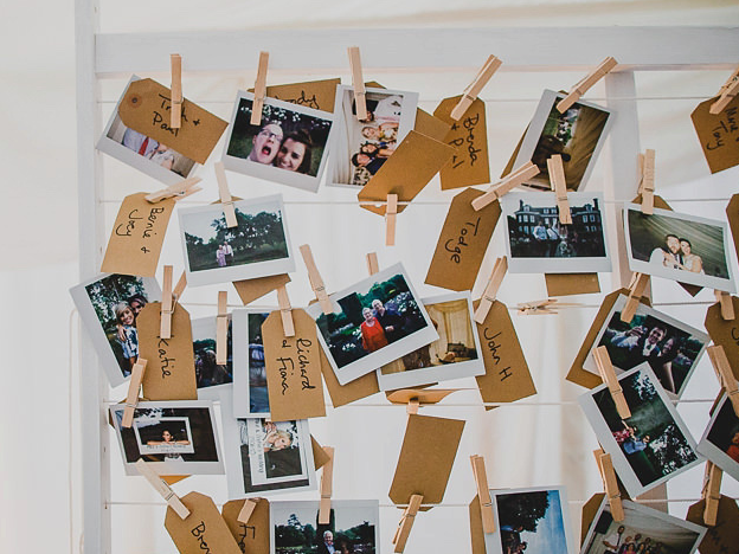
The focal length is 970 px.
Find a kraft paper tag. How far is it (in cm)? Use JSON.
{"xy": [210, 551], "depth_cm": 89.1}
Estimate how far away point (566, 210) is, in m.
0.895
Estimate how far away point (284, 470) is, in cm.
88.4
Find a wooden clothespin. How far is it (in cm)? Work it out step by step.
Position in the image: (483, 494)
Endpoints: (476, 455), (490, 533)
Size in pixels = √((490 - 476)² + (533 - 455)²) = 79 px
Actual size ≈ 7.3 cm
Distance from the camera = focal length · actual size / size in pixels = 970 · 7.3 / 79 = 89.6 cm
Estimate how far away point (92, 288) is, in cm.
89.3
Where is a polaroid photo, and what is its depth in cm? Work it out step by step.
Position in the image: (641, 431)
Endpoints: (618, 374), (668, 480)
Size in pixels = √((668 - 618)² + (480 - 374)²) = 117 px
Actual size ≈ 10.7 cm
Distance from the camera = focal length · actual size / size in pixels = 970 · 10.7 / 117 = 88.7 cm
